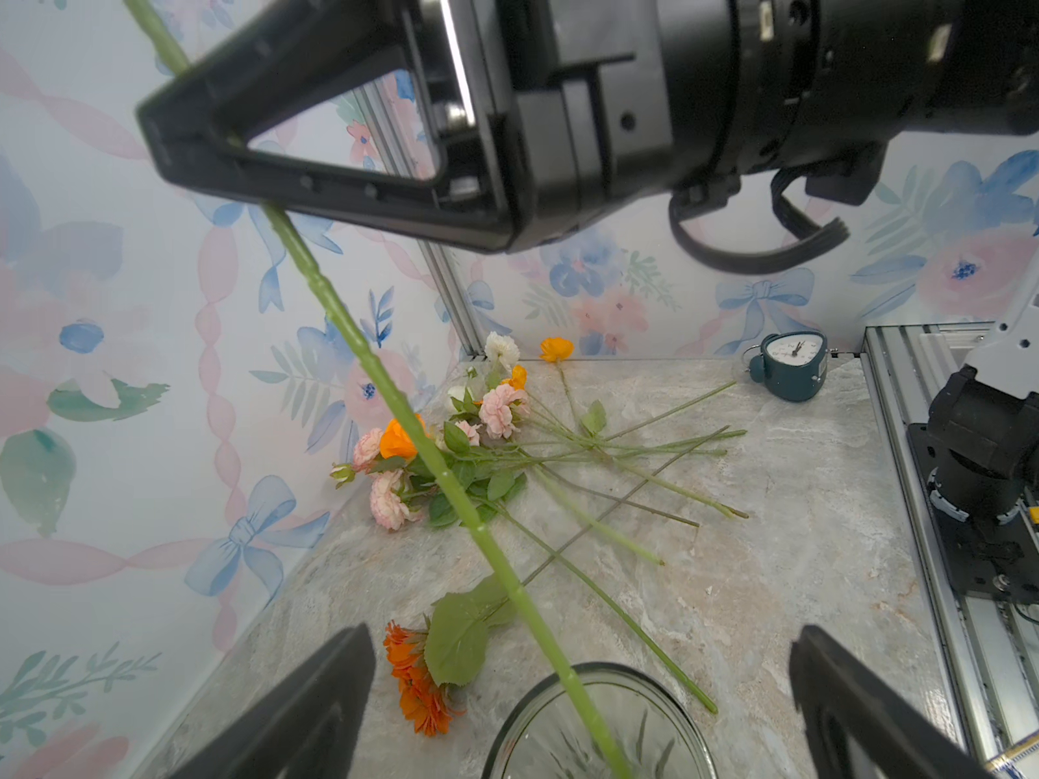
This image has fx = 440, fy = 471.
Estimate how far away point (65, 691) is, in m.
0.406
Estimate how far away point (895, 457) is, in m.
0.497
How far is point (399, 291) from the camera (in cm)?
75.1
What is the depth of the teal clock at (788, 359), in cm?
60.4
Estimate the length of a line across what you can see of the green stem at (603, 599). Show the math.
True size ≈ 26.8 cm
Edges: (525, 525), (717, 708)
Apparent size = √((717 - 525)² + (708 - 525)²) = 265 px
